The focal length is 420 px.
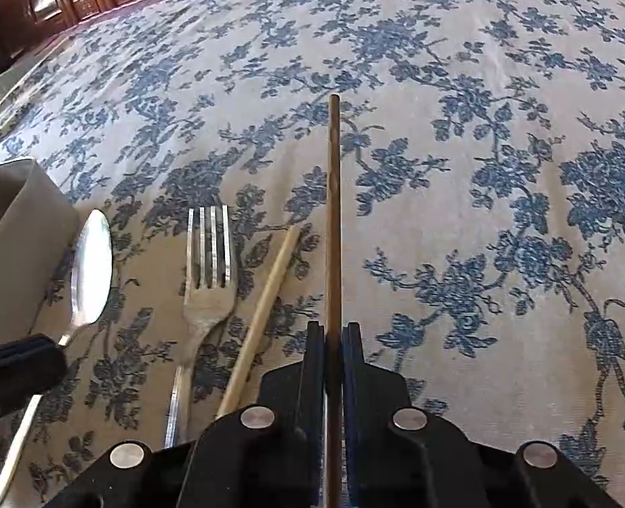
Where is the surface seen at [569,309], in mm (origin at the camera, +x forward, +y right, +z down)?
(141, 101, 23)

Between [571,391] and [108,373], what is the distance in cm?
19.9

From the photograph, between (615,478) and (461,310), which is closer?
(615,478)

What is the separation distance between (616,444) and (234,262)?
181 mm

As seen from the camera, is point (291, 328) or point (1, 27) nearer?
point (291, 328)

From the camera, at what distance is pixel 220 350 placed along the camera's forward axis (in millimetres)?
173

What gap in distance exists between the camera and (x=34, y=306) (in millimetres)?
214

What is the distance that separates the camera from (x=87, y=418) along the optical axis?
0.548ft

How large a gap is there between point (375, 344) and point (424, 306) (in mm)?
25

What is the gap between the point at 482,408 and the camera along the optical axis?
5.18 inches

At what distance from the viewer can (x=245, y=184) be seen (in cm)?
23.1

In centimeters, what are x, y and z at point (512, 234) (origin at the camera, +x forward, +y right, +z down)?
(16.9, 8.8, -0.8)

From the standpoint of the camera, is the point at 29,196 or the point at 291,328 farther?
the point at 29,196

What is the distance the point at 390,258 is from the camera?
0.18m

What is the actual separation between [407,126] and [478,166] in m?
0.05

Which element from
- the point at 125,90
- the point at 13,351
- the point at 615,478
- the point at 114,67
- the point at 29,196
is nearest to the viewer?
the point at 615,478

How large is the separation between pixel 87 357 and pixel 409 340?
0.16 m

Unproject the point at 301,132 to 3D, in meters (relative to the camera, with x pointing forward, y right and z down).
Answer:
(0.247, -0.007, -0.074)

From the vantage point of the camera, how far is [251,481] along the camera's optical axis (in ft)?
0.22

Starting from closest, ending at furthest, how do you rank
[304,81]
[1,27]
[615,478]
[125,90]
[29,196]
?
[615,478] < [29,196] < [304,81] < [125,90] < [1,27]

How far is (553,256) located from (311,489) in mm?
142

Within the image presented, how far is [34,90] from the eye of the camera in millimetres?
499

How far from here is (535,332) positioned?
14.2cm
